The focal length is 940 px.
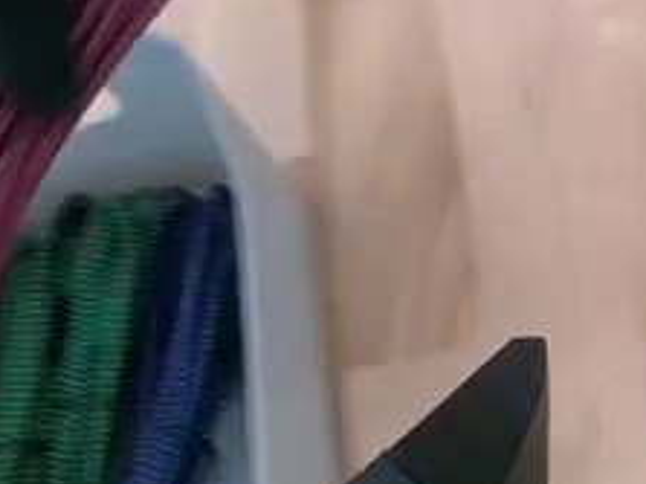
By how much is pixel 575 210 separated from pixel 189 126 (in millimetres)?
120

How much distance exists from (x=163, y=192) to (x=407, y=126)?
3.22 inches

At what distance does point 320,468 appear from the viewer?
0.279 meters

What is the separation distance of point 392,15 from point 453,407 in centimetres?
27.5

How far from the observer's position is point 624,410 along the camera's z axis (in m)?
0.260

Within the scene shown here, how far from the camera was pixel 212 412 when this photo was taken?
0.295m

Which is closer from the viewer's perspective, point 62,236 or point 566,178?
point 566,178

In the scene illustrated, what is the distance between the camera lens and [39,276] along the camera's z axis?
325mm

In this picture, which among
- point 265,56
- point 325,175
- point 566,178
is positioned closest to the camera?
point 566,178

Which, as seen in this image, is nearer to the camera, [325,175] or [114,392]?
[114,392]

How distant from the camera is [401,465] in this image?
74 millimetres

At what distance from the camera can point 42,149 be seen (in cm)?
18.0

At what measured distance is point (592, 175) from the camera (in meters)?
0.289

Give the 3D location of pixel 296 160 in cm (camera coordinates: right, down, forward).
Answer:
(-0.7, -2.8, 33.6)

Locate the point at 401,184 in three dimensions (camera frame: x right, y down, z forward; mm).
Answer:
(27, -19, 316)

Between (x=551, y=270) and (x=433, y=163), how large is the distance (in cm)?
5.7

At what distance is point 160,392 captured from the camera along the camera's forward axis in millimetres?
294

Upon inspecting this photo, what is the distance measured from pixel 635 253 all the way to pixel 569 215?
2.5 cm

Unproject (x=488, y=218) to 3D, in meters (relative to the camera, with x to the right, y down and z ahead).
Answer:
(0.053, -0.007, 0.299)

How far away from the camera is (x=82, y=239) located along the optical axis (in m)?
0.324

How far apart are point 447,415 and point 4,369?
25.5 centimetres

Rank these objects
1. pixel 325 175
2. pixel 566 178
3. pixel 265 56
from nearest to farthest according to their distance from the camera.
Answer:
pixel 566 178 < pixel 325 175 < pixel 265 56
